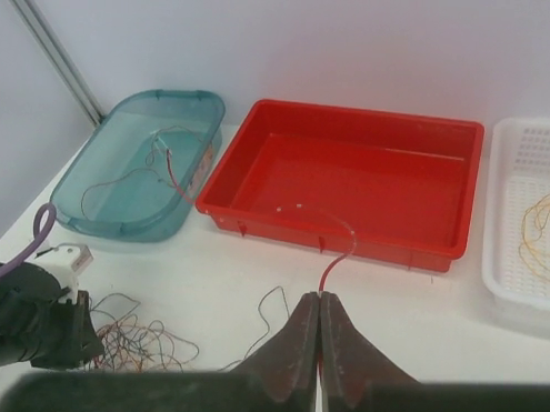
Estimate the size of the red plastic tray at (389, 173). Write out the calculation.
Physical span ~ 43.5 cm
Opposite edges: (221, 160), (472, 199)
Span in pixels = sqrt((472 - 221)**2 + (199 - 160)**2) = 254 px
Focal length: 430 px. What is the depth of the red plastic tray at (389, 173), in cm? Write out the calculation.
Distance = focal length * physical span / span in pixels = 430 * 43.5 / 254 = 73.6 cm
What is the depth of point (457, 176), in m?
0.79
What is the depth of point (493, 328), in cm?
62.3
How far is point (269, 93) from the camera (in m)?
0.86
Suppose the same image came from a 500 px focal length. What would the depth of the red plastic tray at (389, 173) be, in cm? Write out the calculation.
Distance = focal length * physical span / span in pixels = 500 * 43.5 / 254 = 85.6 cm
